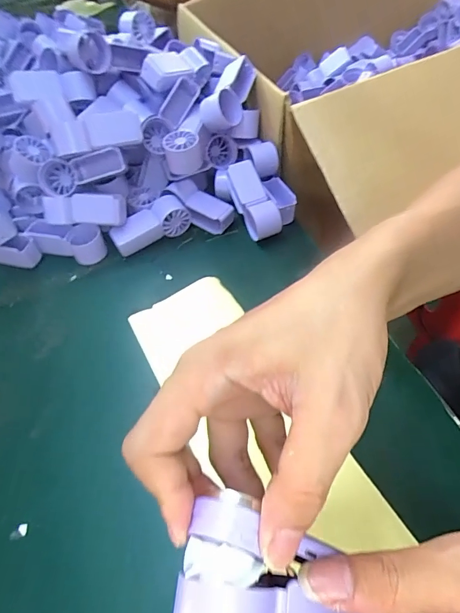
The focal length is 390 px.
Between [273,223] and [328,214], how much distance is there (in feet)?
0.423

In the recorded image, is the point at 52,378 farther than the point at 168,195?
No

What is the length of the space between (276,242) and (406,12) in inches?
39.66

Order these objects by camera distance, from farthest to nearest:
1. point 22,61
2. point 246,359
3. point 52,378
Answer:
point 22,61 > point 52,378 > point 246,359

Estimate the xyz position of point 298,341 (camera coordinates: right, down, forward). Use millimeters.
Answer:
(28, 14, 162)

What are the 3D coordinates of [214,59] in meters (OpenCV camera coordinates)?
(-0.020, -0.314, 0.501)

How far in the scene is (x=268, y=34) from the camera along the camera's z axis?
3.140ft

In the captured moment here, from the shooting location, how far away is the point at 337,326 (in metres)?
0.163

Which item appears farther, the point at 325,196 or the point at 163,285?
the point at 325,196

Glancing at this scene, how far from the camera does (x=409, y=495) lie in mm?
293

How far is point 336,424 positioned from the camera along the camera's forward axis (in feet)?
0.490

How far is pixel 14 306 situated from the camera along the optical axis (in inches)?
17.13

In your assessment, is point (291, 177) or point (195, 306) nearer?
point (195, 306)

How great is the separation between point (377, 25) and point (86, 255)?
1069mm

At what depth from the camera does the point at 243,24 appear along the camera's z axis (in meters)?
0.889

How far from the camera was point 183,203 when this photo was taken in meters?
0.474

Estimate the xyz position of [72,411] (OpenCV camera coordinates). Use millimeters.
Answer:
(-143, 95, 357)

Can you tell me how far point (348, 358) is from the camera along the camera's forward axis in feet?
0.518

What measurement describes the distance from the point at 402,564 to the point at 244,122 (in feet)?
1.477

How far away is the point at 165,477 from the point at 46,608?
0.219 m

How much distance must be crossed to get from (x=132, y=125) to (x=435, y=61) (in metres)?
0.344

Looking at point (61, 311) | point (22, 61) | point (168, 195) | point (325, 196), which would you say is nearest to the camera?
point (61, 311)

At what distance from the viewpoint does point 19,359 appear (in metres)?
0.388
